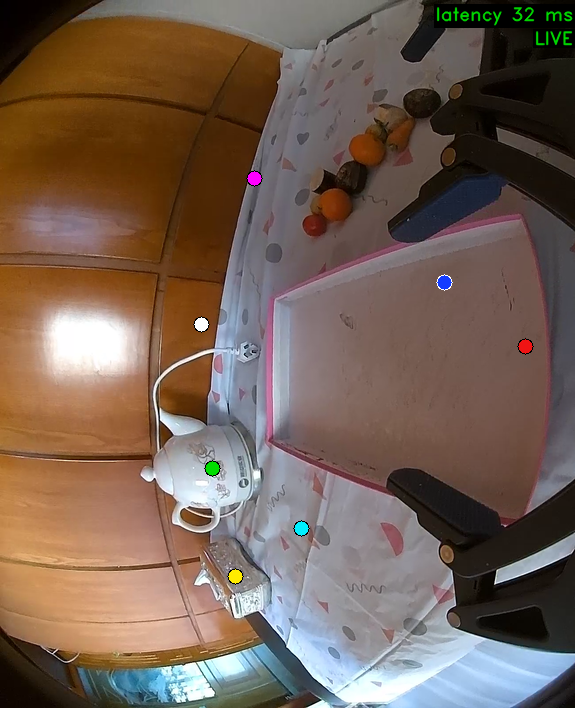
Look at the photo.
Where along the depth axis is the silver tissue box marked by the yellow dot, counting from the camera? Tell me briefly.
39.8 cm from the camera.
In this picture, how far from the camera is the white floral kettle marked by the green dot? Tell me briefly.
About 37.7 cm from the camera.
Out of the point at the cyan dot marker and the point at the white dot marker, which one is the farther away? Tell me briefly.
The point at the white dot marker lies farther out.
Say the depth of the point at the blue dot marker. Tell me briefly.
18.2 cm.
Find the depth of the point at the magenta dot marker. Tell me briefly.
Approximately 47.2 cm.
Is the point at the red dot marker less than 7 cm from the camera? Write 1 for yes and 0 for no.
0
